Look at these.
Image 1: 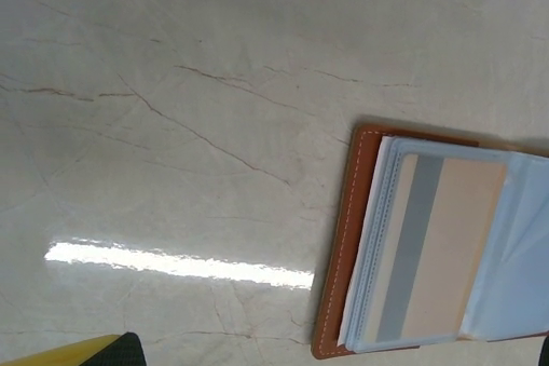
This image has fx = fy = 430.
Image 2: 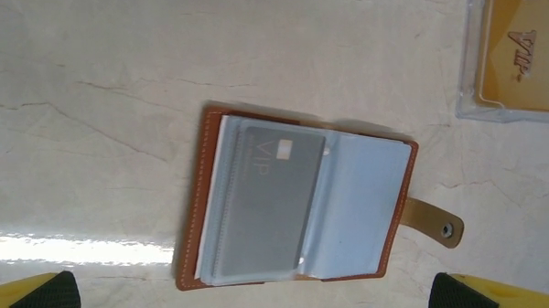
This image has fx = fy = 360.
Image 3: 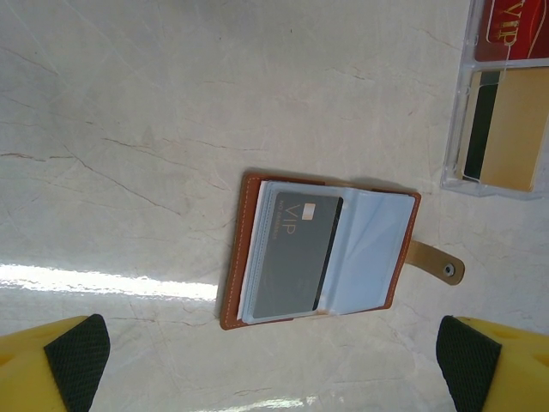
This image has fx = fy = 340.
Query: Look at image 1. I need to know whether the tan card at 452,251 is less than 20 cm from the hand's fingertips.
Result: yep
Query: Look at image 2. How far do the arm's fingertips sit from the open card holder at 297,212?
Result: 12.6 cm
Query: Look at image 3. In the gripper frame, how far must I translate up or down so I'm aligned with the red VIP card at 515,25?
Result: up 8.4 cm
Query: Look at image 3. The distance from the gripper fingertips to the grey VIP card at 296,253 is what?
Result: 13.1 cm
